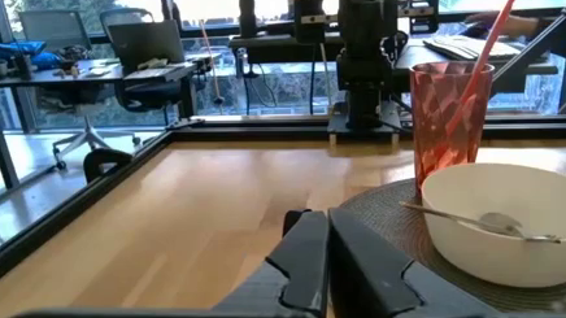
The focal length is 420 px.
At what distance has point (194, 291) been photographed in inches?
15.36

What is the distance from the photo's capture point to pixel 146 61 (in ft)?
8.150

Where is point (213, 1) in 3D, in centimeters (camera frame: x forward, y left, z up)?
(331.4, 54.9, 124.5)

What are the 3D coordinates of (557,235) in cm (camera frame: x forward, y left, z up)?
(38.5, -25.4, -7.1)

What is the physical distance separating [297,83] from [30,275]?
2.677 metres

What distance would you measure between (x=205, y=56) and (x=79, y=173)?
1455 millimetres

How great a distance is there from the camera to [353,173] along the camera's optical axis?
621 mm

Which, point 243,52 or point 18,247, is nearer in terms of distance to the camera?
point 18,247

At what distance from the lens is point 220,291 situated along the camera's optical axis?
1.270 ft

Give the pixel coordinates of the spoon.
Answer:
(497, 226)

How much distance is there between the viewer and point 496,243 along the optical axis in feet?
1.058

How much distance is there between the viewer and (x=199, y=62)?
247.8cm

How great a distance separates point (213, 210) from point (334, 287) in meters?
0.464

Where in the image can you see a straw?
(501, 14)

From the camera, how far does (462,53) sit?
3.550ft

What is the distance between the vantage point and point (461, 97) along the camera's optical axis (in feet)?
1.509

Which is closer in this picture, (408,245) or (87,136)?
(408,245)

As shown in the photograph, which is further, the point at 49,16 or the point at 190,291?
the point at 49,16

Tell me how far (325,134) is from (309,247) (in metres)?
0.705
